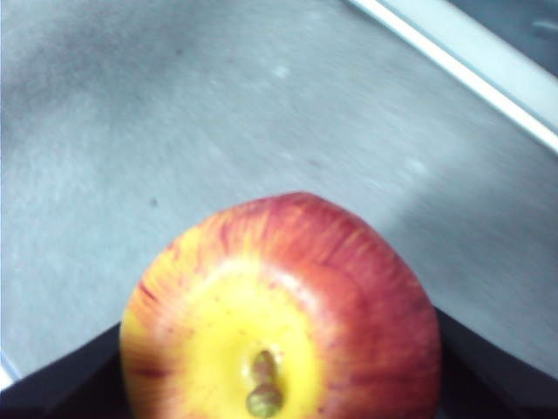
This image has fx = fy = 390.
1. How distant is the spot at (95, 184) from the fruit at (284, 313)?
~26.8 centimeters
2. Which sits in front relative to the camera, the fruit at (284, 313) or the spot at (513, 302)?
The fruit at (284, 313)
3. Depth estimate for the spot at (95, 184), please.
~29.8 centimeters
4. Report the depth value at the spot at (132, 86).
~30.9 centimeters
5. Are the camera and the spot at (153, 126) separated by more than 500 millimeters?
No
